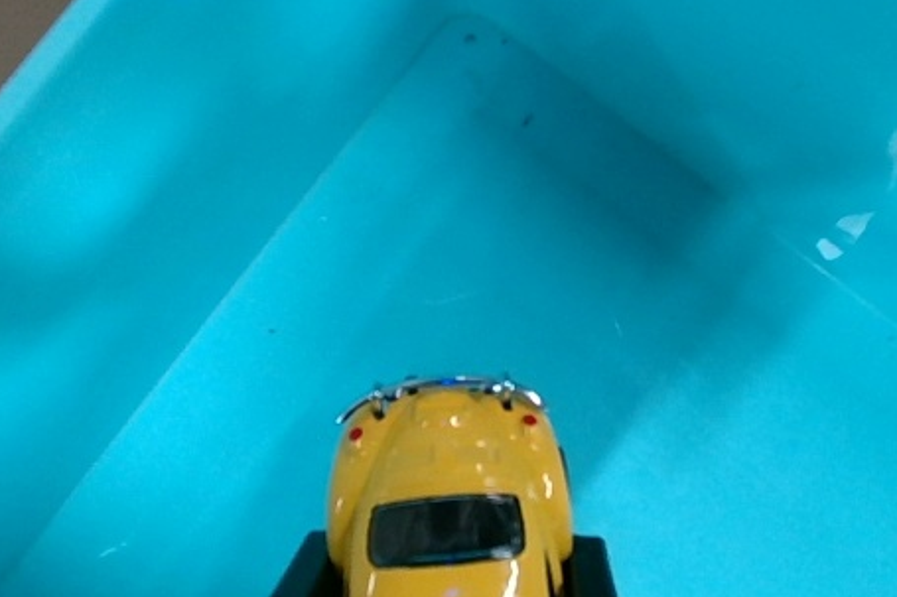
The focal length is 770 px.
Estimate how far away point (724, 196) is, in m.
0.204
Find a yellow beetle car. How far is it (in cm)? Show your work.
Location: (450, 538)
Edges: (342, 573), (560, 573)
Size in pixels = 560 - 342 = 218 px
Physical size ~ 3.8 cm
Depth = focal length * physical size / size in pixels = 770 * 3.8 / 218 = 13.4 cm
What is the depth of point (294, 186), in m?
0.199
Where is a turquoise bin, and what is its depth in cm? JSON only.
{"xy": [572, 109], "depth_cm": 20.6}
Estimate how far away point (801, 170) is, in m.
0.180
